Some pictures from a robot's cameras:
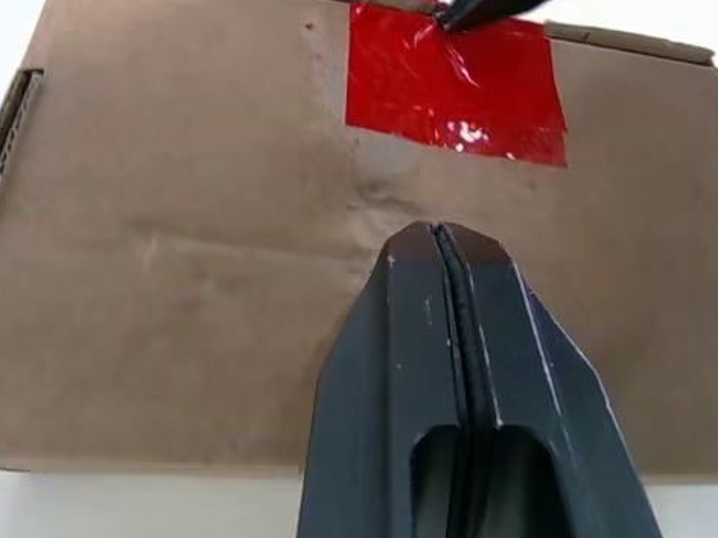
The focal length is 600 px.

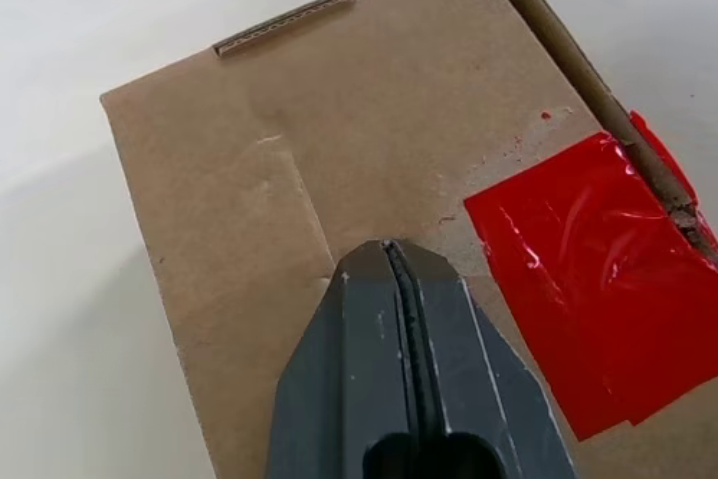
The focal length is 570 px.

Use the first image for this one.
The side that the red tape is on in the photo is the right.
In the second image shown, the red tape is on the right.
